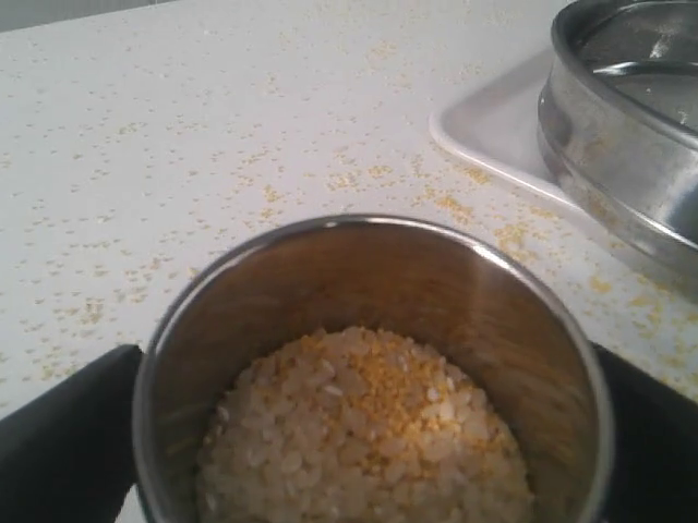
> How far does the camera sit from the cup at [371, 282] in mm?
129 millimetres
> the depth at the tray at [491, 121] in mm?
272 millimetres
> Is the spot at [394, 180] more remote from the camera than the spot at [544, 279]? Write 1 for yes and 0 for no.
1
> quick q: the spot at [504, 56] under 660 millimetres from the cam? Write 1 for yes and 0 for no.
1
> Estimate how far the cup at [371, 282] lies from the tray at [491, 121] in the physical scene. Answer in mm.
173 millimetres
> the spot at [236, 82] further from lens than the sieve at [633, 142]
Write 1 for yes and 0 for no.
1
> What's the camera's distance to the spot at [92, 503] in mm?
96 millimetres
